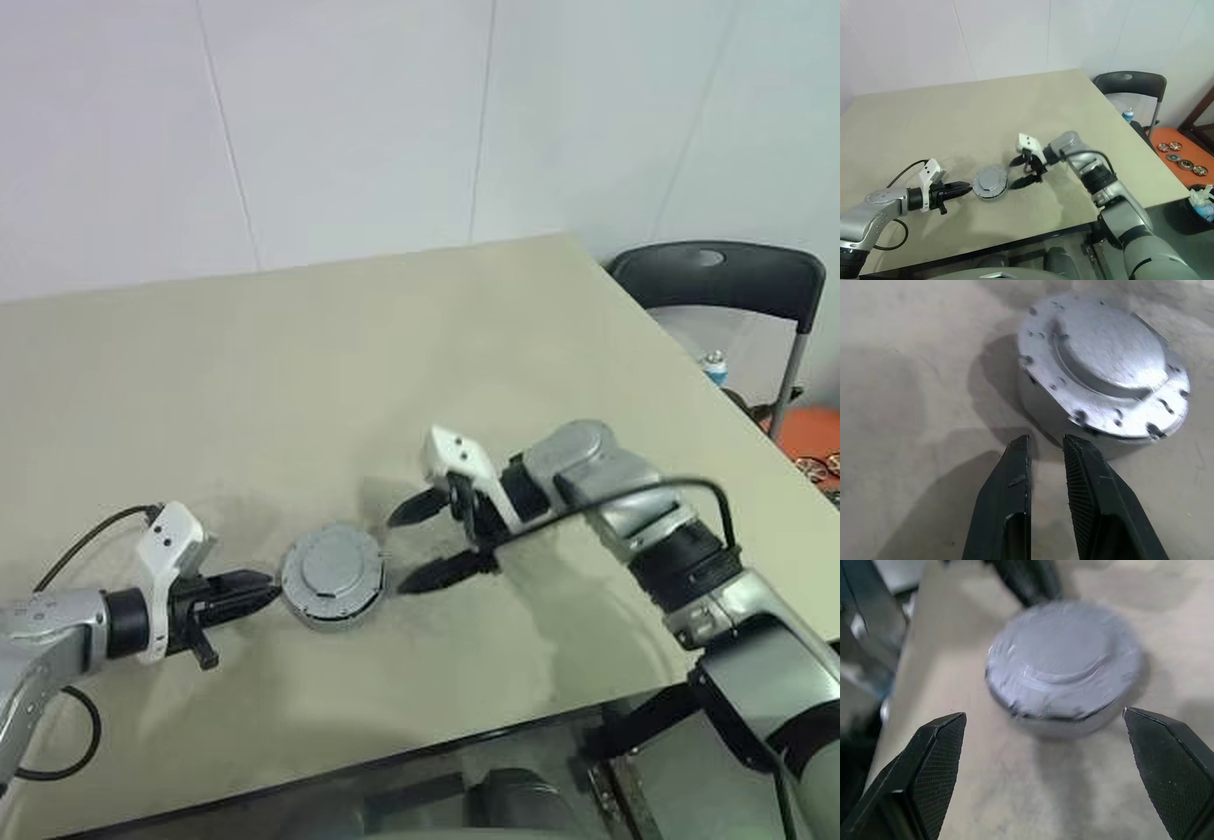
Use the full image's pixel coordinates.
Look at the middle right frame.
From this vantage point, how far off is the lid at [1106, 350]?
104 mm
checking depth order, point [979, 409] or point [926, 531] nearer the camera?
Point [926, 531]
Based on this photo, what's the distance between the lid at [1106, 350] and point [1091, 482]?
65 mm
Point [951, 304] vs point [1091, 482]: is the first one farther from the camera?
Yep
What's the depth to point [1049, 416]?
107 mm
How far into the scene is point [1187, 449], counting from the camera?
143 mm
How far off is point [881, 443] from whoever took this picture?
106 mm
